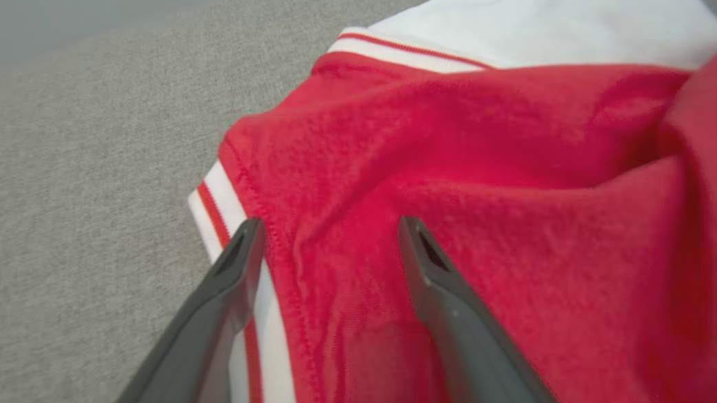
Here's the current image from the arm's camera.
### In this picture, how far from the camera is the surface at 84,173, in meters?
0.128 meters.

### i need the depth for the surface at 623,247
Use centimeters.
8.6 centimeters.

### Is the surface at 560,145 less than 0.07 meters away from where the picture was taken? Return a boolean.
False

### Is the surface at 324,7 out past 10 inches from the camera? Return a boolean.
False

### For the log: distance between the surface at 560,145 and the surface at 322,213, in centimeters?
7.3 centimeters.

